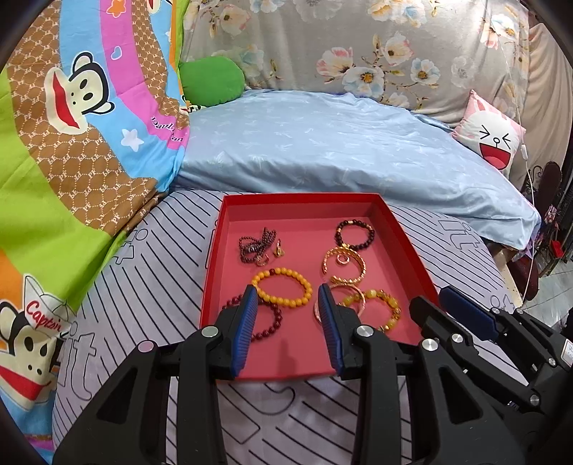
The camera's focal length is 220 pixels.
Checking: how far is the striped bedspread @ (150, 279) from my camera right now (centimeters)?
25.1 centimeters.
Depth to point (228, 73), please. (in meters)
0.817 meters.
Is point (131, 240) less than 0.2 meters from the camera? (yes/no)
No.
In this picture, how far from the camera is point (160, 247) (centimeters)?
29.3 centimeters.
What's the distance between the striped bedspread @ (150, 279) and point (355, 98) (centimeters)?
114.0 centimeters.
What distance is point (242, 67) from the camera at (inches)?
34.6 inches.
